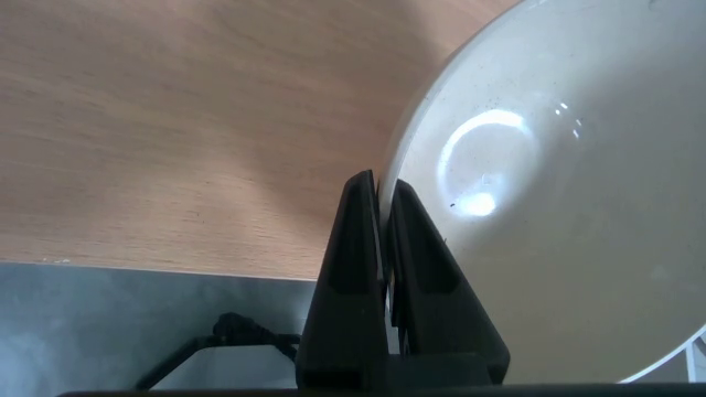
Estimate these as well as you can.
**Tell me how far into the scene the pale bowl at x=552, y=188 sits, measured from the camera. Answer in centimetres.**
17 cm

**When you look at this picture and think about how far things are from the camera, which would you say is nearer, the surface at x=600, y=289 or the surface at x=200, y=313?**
The surface at x=600, y=289

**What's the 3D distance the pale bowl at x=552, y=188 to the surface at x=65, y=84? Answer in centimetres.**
21 cm

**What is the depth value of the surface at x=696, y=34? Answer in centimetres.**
12 cm

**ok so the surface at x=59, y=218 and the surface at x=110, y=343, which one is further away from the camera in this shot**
The surface at x=110, y=343

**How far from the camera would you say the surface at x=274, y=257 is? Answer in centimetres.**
16 cm

